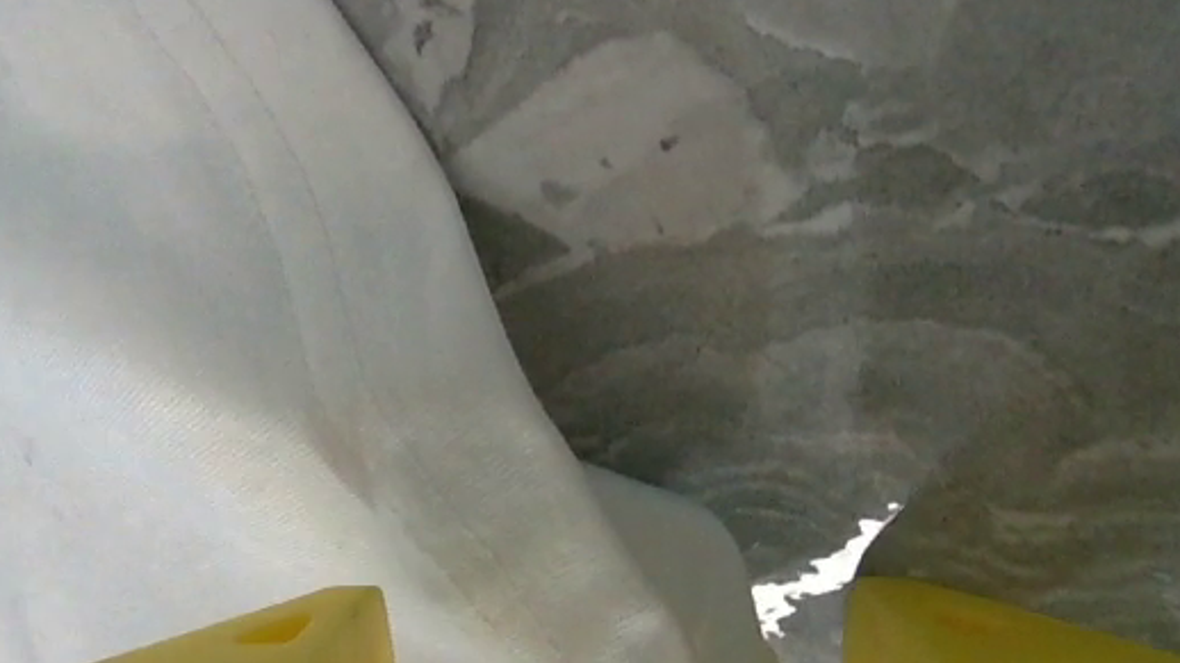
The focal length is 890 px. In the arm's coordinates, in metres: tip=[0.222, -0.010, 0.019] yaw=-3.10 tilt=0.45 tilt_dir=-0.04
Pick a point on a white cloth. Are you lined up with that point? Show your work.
White cloth: pixel (199, 377)
Where the gripper would land: (627, 608)
Error right in the image ≈ -0.065 m
Error up in the image ≈ 0.013 m
Image right, in the arm's axes = (cos(yaw), sin(yaw)) = (cos(-3.10), sin(-3.10)) = (-0.999, -0.042)
Image up, in the arm's axes = (-sin(yaw), cos(yaw)) = (0.042, -0.999)
Move = error right × image right + error up × image up = -0.065 × (-0.999, -0.042) + 0.013 × (0.042, -0.999) = (0.065, -0.010) m
Target = tip + move = (0.222, -0.010) + (0.065, -0.010) = (0.287, -0.020) m
Length of the move = √(0.065² + (-0.010)²) = 0.066 m
Lined up (within 0.02 m)? 0.066 ≥ 0.02, so no
